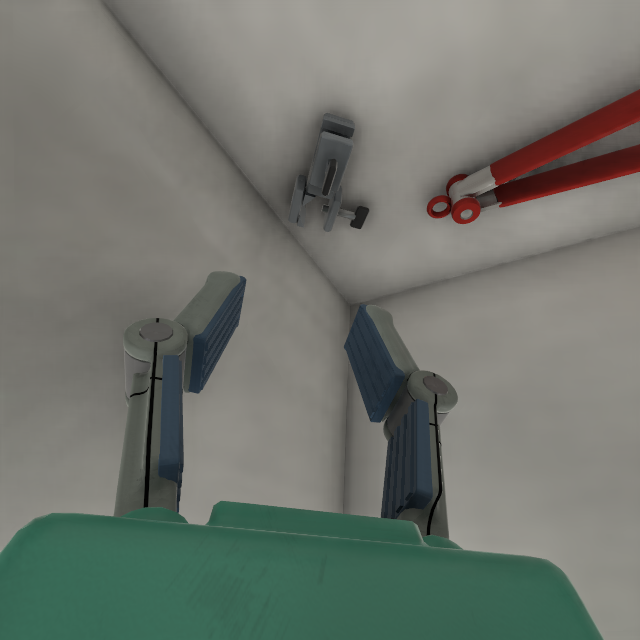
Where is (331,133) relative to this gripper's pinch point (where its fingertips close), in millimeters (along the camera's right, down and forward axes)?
(15, -108, 60)

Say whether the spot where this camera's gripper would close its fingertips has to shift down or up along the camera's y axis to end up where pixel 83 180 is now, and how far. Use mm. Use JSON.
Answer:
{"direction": "up", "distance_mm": 55}

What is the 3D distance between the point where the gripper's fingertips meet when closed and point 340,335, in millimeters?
166

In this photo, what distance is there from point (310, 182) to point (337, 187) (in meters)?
0.016

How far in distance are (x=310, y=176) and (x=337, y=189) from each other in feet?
0.056

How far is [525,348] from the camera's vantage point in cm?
22.3

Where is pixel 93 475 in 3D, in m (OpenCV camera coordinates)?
(-0.072, 0.049, 0.105)

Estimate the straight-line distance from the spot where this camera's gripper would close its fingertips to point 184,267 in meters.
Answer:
0.069

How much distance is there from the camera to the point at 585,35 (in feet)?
0.486

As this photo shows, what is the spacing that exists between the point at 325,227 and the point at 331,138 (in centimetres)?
6.5

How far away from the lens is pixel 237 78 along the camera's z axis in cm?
17.3

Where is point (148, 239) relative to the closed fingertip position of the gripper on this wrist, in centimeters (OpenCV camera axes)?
(-6.5, -3.8, 1.6)

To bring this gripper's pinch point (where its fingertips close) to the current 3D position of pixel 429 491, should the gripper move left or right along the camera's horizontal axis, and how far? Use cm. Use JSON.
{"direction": "right", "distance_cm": 3.1}

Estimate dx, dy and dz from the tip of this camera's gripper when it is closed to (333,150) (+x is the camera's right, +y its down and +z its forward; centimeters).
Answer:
(1.5, -9.1, 4.7)

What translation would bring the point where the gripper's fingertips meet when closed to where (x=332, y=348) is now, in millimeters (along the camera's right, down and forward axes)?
(19, 20, 145)

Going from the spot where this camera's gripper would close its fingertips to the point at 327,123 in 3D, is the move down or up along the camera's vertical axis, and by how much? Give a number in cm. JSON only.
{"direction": "up", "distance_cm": 10.9}

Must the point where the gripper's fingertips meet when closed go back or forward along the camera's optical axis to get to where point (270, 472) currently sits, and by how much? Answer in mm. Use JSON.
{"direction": "forward", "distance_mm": 48}

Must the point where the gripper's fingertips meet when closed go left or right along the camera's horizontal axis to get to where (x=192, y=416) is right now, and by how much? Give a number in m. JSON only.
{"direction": "left", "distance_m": 0.046}

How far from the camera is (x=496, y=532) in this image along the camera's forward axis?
0.181 m

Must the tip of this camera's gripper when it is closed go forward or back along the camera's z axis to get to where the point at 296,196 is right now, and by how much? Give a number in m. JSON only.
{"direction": "forward", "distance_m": 0.081}
